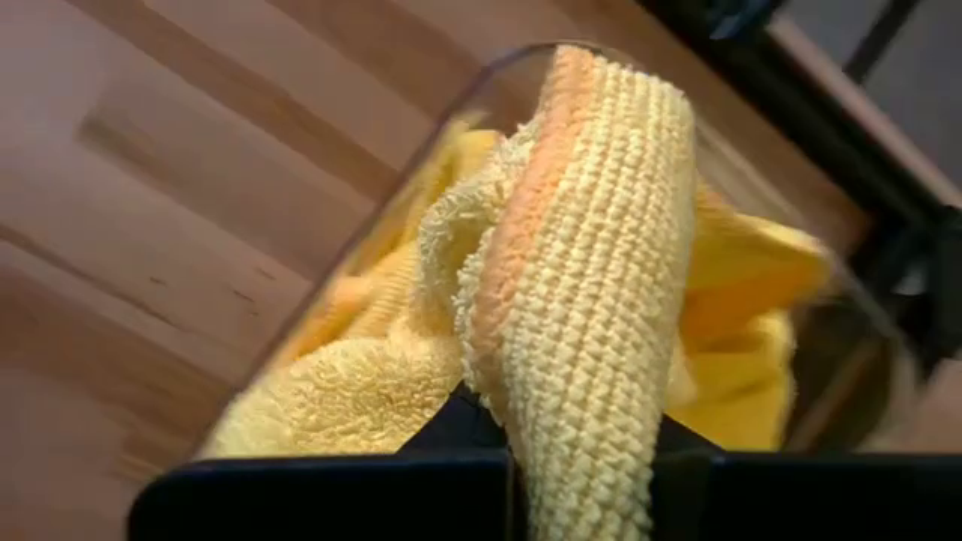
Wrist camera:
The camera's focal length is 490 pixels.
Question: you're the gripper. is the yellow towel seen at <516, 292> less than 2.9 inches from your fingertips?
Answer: Yes

